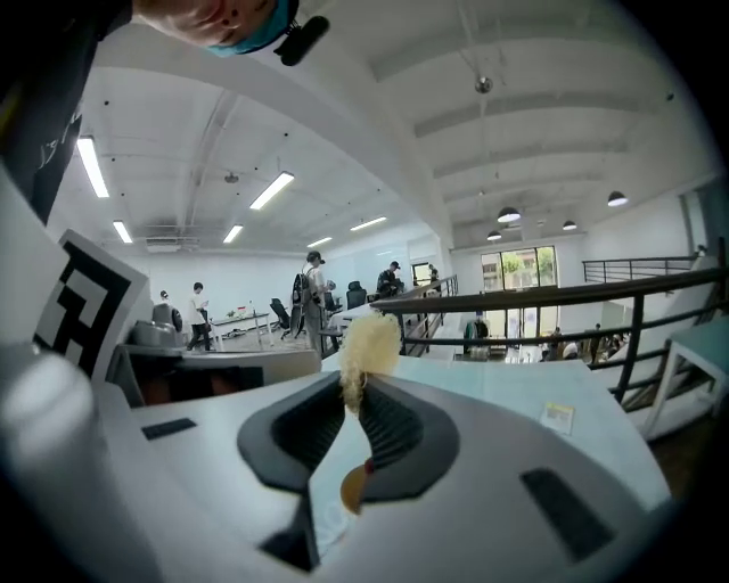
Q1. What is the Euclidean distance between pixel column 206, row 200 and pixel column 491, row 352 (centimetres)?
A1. Pixel column 206, row 200 and pixel column 491, row 352 are 842.4 cm apart.

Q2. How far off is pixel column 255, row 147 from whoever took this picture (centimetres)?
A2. In camera coordinates, pixel column 255, row 147 has a depth of 201.9 cm.

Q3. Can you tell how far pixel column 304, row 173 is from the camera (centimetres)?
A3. From the lens, pixel column 304, row 173 is about 300.0 cm away.

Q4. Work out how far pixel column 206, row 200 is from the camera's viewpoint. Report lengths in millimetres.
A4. From the viewpoint of this photo, pixel column 206, row 200 is 2794 mm away.

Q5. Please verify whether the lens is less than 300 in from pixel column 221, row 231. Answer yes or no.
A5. yes

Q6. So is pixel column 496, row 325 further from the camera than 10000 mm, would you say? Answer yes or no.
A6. no

